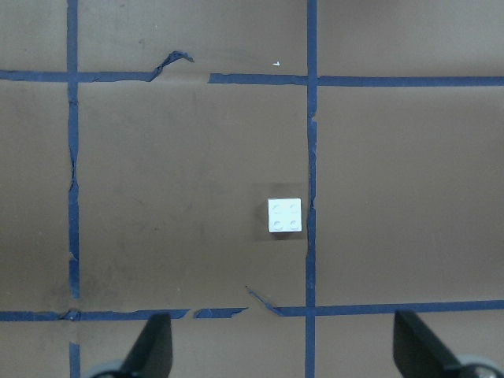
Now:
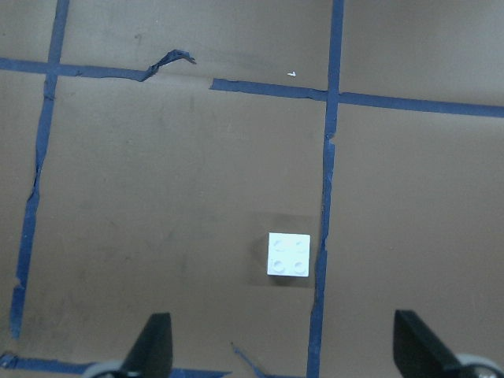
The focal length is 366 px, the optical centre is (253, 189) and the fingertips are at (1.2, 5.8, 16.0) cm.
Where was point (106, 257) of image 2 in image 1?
[139, 230]
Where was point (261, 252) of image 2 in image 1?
[263, 215]
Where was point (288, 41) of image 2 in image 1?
[271, 34]
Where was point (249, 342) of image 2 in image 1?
[259, 284]
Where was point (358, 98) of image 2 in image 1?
[334, 80]
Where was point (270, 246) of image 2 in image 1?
[269, 209]
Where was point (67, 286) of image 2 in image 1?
[111, 255]
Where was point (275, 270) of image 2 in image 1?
[275, 228]
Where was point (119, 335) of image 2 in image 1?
[158, 288]
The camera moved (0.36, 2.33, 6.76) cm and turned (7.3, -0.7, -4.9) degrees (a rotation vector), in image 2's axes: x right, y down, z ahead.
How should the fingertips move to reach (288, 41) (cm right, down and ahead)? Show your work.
In image 1: (271, 34)
Lens distortion: small
Without the rotation = (271, 34) rotated by (-7.3, 0.7, 4.9) degrees = (285, 88)
Disparity in y = 88 − 41 = 47 px
Pixels from centre = 88 − 189 = -101 px
Depth = (focal length × move down − pixels from centre × move ahead) ÷ disparity = (366 × 2.33 − (-101) × 6.76) ÷ 47 = (852.78 − (-682.76)) ÷ 47 = 1535.54 ÷ 47 = 32.7 cm
Right of the camera = (x − centre x) × depth ÷ focal length = (288 − 253) × 32.7 ÷ 366 = 3.1 cm
Down from the camera = (y − centre y) × depth ÷ focal length = (41 − 189) × 32.7 ÷ 366 = -13.2 cm
Offset = (right, down, depth) − fingertips = (3.1, -13.2, 32.7) − (1.2, 5.8, 16.0) = (1.9, -19.0, 16.7) cm
Between the fingers? no
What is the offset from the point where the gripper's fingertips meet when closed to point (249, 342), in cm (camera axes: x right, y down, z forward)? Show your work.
In image 1: (259, 284)
Lens distortion: small
Without the rotation = (259, 284) rotated by (-7.3, 0.7, 4.9) degrees = (253, 336)
Disparity in y = 336 − 342 = -6 px, too small to triangulate
Estimated depth ≈ 29.3 cm
Right of the camera = (x − centre x) × depth ÷ focal length = (249 − 253) × 29.3 ÷ 366 = -0.3 cm
Down from the camera = (y − centre y) × depth ÷ focal length = (342 − 189) × 29.3 ÷ 366 = 12.2 cm
Offset = (right, down, depth) − fingertips = (-0.3, 12.2, 29.3) − (1.2, 5.8, 16.0) = (-1.5, 6.4, 13.3) cm
Between the fingers? no
